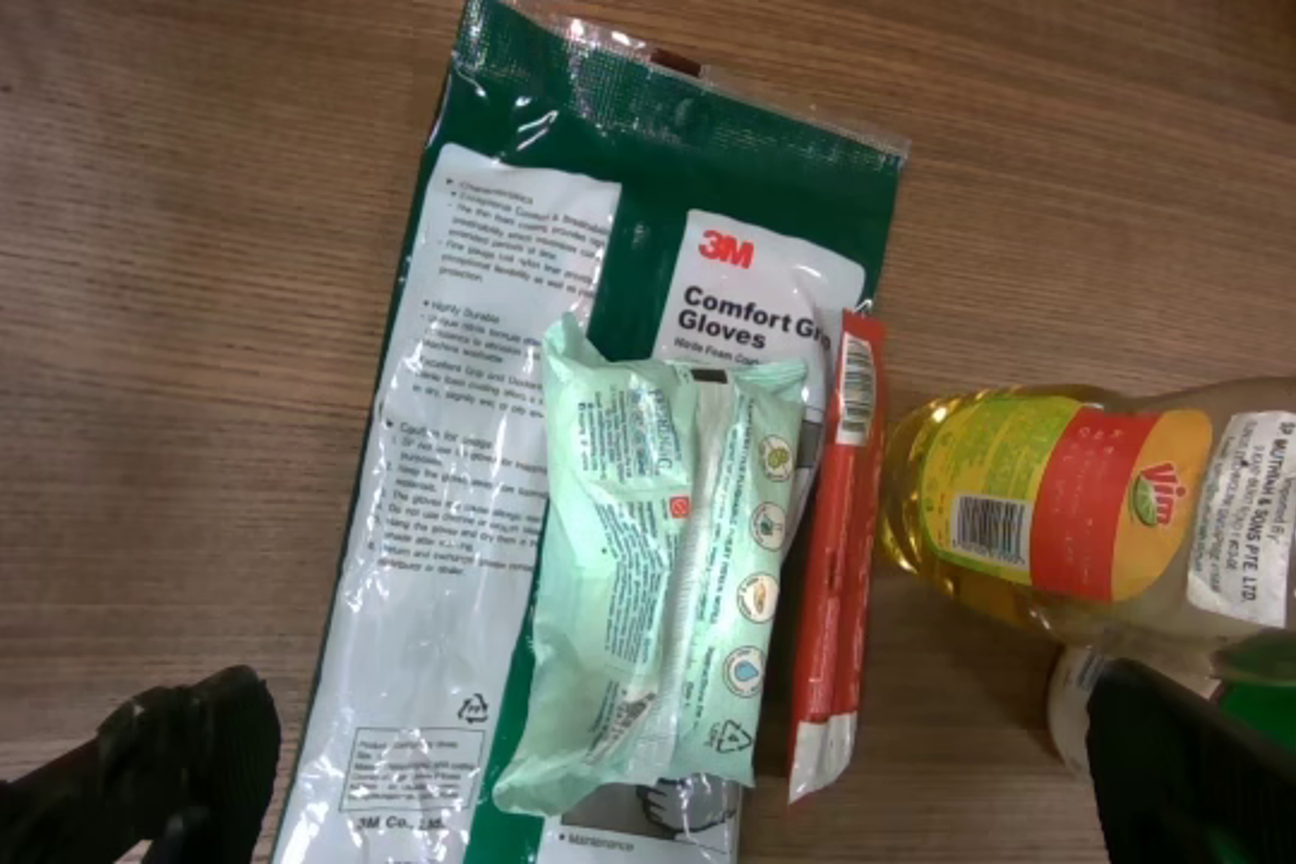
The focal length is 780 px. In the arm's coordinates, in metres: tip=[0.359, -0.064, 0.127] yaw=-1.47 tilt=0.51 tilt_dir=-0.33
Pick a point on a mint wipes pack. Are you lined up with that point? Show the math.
Mint wipes pack: at (646, 577)
Going straight down, the gripper lands at: (586, 568)
Error right in the image ≈ 0.014 m
Error up in the image ≈ -0.001 m
Image right, in the arm's axes = (cos(yaw), sin(yaw)) = (cos(-1.47), sin(-1.47)) = (0.101, -0.995)
Image up, in the arm's axes = (-sin(yaw), cos(yaw)) = (0.995, 0.101)
Move = error right × image right + error up × image up = 0.014 × (0.101, -0.995) + (-0.001) × (0.995, 0.101) = (0.000, -0.014) m
New position = tip + move = (0.359, -0.064) + (0.000, -0.014) = (0.359, -0.078) m
Distance to move = √(0.000² + (-0.014)²) = 0.014 m
Lined up (within 0.02 m)? 0.014 < 0.02, so yes
